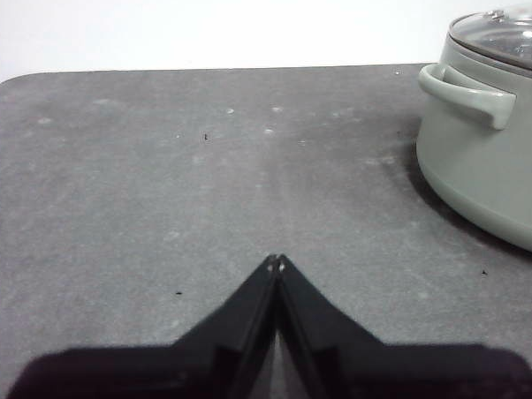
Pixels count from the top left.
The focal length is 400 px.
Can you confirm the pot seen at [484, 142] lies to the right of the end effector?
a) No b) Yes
b)
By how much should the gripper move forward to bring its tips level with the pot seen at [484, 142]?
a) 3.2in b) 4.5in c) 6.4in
c)
